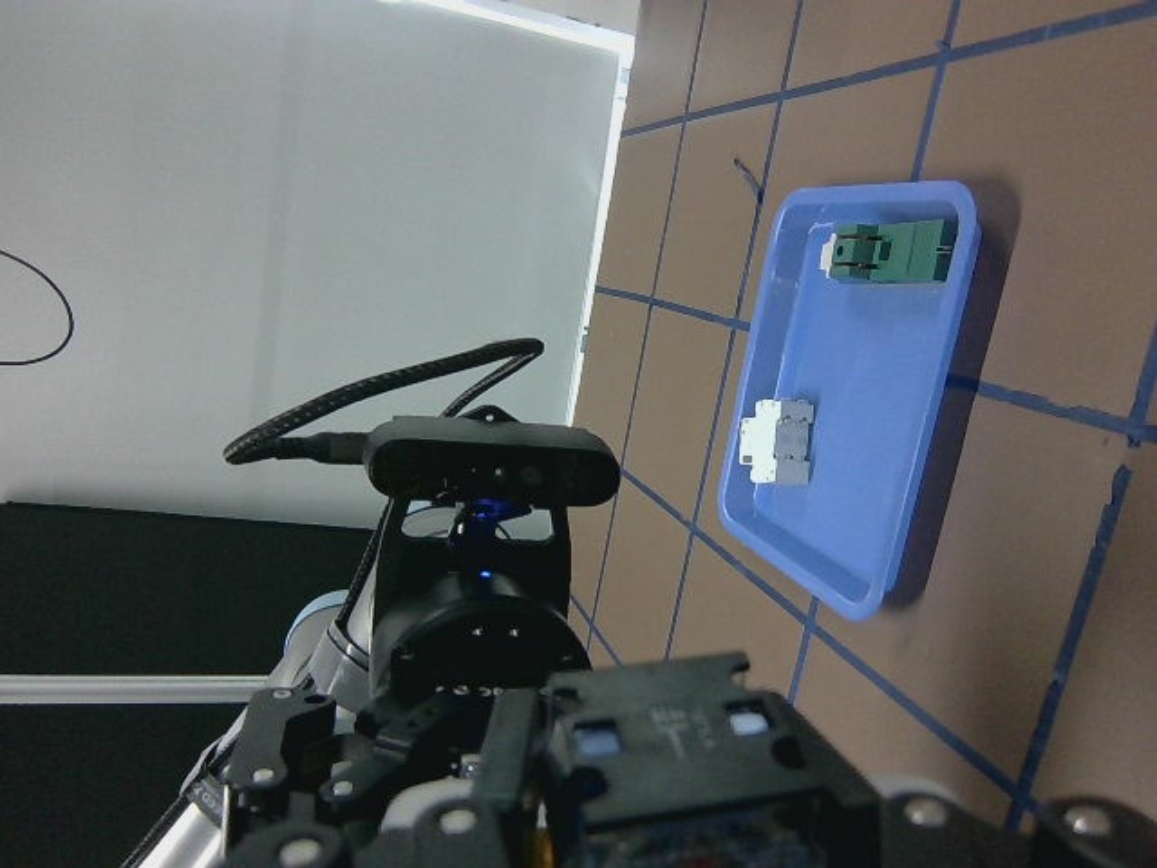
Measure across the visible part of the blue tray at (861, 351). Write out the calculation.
Physical span: about 33.3 cm
Edge pixels: (797, 580), (887, 185)
Span in the image = sqrt((887 - 797)^2 + (580 - 185)^2) = 405 px
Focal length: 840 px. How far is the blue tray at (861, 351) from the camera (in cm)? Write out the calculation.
Depth = focal length * physical span / span in the image = 840 * 33.3 / 405 = 69.1 cm
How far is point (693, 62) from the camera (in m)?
1.07
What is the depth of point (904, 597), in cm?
63.8
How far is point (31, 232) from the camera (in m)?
1.88
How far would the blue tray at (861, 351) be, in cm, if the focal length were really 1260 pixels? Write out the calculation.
Depth = focal length * physical span / span in the image = 1260 * 33.3 / 405 = 103.6 cm
